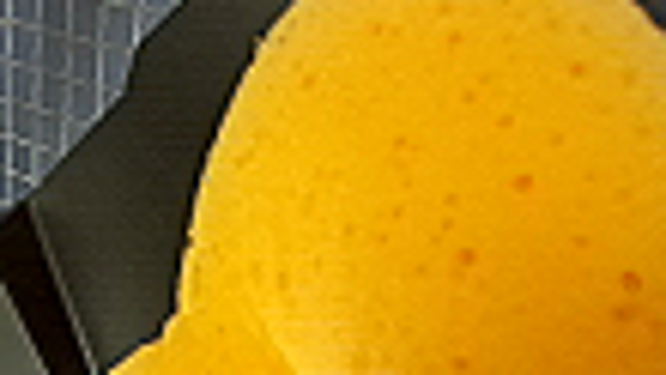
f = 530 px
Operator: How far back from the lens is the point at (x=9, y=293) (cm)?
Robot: Approximately 38.8cm.
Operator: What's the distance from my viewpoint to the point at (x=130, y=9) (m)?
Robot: Approximately 0.617m.
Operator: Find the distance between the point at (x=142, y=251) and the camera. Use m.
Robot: Approximately 0.365m.
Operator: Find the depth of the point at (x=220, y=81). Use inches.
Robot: Approximately 11.3in.
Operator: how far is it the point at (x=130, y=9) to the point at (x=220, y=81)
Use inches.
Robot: Approximately 15.8in.
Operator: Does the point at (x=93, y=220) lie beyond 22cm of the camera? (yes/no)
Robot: Yes.
